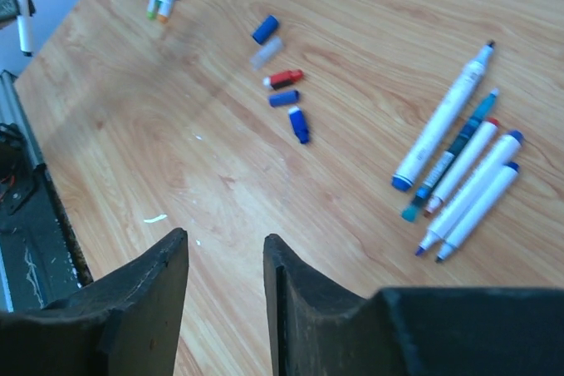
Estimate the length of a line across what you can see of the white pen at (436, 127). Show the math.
Real size ≈ 13.9 cm
Edges: (397, 188), (493, 42)
Apparent size = √((493 − 397)² + (188 − 42)²) = 175 px
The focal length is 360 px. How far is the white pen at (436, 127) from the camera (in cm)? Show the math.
Distance = focal length × real size ÷ apparent size = 360 × 13.9 ÷ 175 = 28.6 cm
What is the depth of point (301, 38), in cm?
38.9
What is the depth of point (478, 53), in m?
0.289
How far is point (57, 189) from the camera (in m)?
0.530
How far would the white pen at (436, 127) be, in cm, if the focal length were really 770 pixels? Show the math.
Distance = focal length × real size ÷ apparent size = 770 × 13.9 ÷ 175 = 61.2 cm
